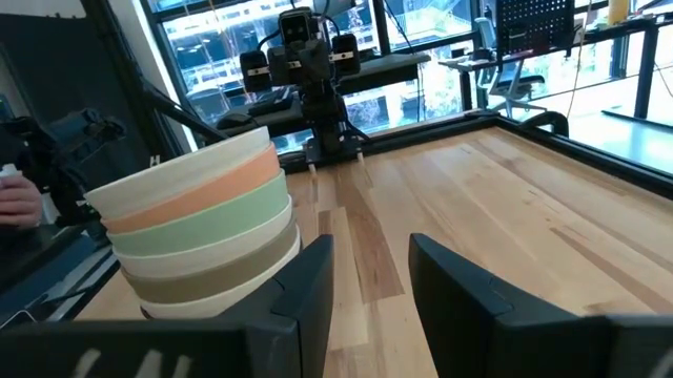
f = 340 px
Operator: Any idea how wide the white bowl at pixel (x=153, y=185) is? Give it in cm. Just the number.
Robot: 2.1
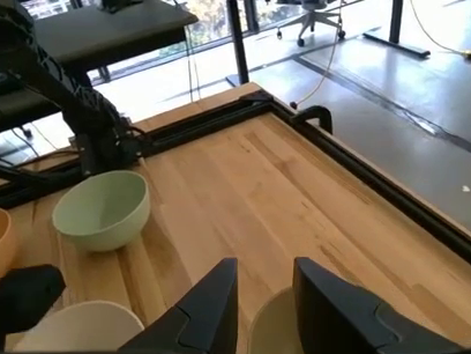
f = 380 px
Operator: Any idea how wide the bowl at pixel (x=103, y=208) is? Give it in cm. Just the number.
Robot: 14.8
